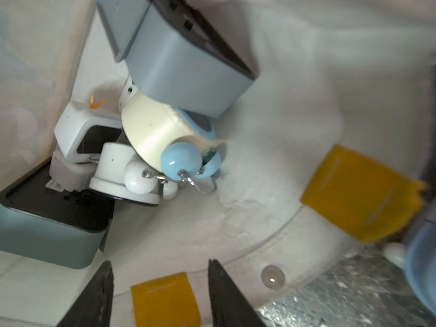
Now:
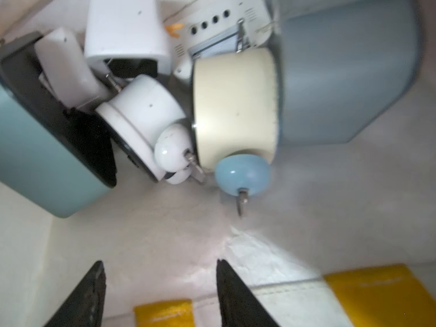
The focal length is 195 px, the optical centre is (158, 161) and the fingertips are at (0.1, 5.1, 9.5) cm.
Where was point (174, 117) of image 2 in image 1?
[129, 157]
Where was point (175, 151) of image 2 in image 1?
[137, 177]
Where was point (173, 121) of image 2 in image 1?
[129, 160]
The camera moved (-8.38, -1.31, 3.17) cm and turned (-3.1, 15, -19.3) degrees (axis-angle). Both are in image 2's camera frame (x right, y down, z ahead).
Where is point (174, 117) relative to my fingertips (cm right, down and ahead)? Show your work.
Same point in image 1: (129, 157)
Lens distortion: small
Without the rotation = (129, 157) rotated by (3.1, -15, 19.3) degrees = (79, 127)
Shift in x = 79 - 174 = -95 px
Pixels from centre = 79 - 158 = -79 px
Depth = (focal length × move right - pixels from centre × move ahead) / shift = (195 × (-8.38) - (-79) × 3.17) / (-95) = (-1634.1 - (-250.43)) / (-95) = -1383.67 / (-95) = 14.6 cm
Right of the camera ≈ 1.2 cm
Down from the camera ≈ -3.0 cm
From the fingertips = (right, down, depth) - fingertips = (1.2, -3.0, 14.6) - (0.1, 5.1, 9.5) = (1.1, -8.1, 5.1) cm
Is that point where the fingertips would close? no
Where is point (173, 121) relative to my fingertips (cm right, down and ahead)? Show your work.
Same point in image 1: (129, 160)
Lens distortion: small
Without the rotation = (129, 160) rotated by (3.1, -15, 19.3) degrees = (78, 130)
Shift in x = 78 - 173 = -95 px
Pixels from centre = 78 - 158 = -80 px
Depth = (focal length × move right - pixels from centre × move ahead) / shift = (195 × (-8.38) - (-80) × 3.17) / (-95) = (-1634.1 - (-253.6)) / (-95) = -1380.5 / (-95) = 14.5 cm
Right of the camera ≈ 1.1 cm
Down from the camera ≈ -2.8 cm
From the fingertips = (right, down, depth) - fingertips = (1.1, -2.8, 14.5) - (0.1, 5.1, 9.5) = (1.0, -7.9, 5.0) cm
Is that point where the fingertips would close? no
